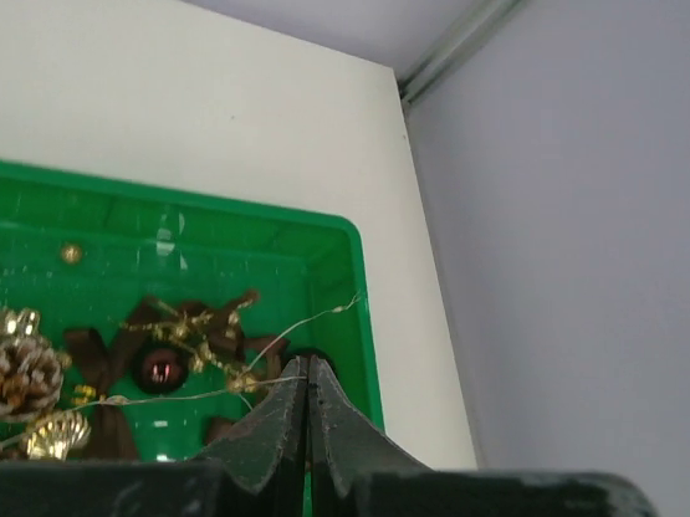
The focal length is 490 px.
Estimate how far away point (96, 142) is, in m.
0.367
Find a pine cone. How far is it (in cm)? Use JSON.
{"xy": [18, 382], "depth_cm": 26.5}
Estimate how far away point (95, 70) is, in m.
0.383
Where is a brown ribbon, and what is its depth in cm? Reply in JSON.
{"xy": [101, 366], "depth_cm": 30.6}
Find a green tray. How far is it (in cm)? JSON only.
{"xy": [173, 245], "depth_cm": 36.9}
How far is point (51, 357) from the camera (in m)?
0.280
